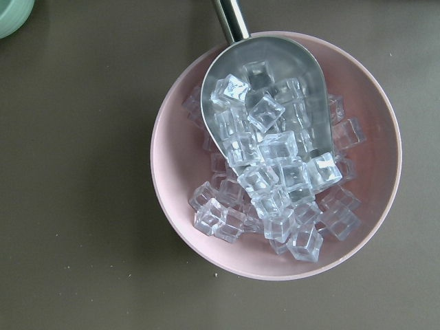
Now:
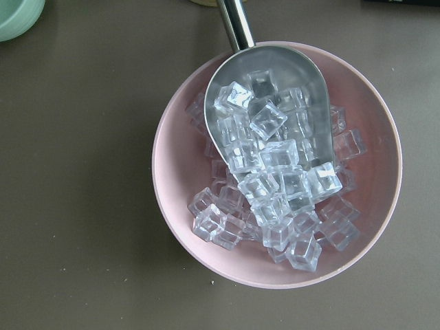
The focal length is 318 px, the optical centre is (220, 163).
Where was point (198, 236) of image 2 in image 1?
[199, 230]
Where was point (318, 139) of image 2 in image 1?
[317, 130]
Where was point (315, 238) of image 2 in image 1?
[317, 229]
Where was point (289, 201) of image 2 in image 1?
[289, 193]
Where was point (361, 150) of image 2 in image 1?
[360, 138]
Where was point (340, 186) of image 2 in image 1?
[340, 176]
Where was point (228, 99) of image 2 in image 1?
[225, 92]
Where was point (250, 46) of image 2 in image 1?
[245, 37]
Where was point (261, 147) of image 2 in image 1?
[259, 139]
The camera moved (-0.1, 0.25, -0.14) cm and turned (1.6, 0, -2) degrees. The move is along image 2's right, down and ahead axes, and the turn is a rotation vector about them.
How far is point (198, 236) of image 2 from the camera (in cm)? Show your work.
Match in image 1: (199, 230)
Lens distortion: small
Corrected for the turn = (199, 230) rotated by (-1.6, 0, 2) degrees = (196, 239)
Parallax in y = 239 - 236 = 3 px, too small to triangulate
Estimated depth ≈ 29.0 cm
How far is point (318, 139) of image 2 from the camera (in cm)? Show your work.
Match in image 1: (317, 130)
Lens distortion: small
Corrected for the turn = (317, 130) rotated by (-1.6, 0, 2) degrees = (318, 142)
Parallax in y = 142 - 139 = 3 px, too small to triangulate
Estimated depth ≈ 26.6 cm
